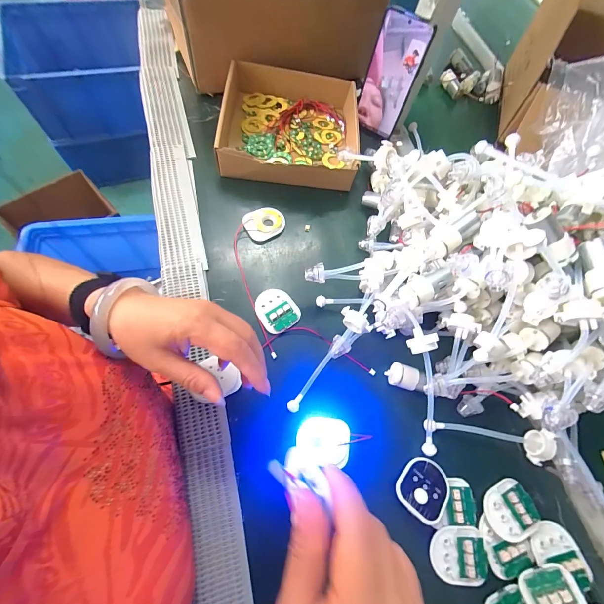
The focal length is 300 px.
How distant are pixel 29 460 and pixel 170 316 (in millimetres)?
119

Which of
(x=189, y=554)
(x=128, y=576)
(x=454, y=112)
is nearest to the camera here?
(x=128, y=576)

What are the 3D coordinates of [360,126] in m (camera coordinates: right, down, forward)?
(0.109, -0.326, 0.543)

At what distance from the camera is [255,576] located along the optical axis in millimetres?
293

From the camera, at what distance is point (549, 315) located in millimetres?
301

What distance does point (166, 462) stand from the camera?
25.5 centimetres

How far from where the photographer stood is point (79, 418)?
0.729ft

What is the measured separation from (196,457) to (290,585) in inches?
7.87

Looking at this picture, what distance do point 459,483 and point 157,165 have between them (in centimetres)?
58.4

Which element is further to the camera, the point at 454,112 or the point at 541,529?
the point at 454,112

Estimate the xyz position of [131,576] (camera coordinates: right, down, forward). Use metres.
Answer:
(-0.112, 0.180, 0.199)

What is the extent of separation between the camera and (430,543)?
31.3 centimetres

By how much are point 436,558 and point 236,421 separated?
24.9 centimetres

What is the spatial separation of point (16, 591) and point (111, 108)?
1.374 m

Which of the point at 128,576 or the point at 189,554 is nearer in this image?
the point at 128,576

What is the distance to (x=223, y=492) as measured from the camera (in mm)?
313

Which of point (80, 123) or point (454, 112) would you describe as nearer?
point (454, 112)

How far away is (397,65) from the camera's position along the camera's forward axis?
45.0cm

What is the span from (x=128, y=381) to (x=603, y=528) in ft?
1.704

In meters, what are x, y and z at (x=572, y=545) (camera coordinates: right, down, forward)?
(0.284, 0.255, 0.316)

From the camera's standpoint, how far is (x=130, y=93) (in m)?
1.068

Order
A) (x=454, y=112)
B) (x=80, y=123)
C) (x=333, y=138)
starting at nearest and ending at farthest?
(x=333, y=138), (x=454, y=112), (x=80, y=123)

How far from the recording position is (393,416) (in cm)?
36.4
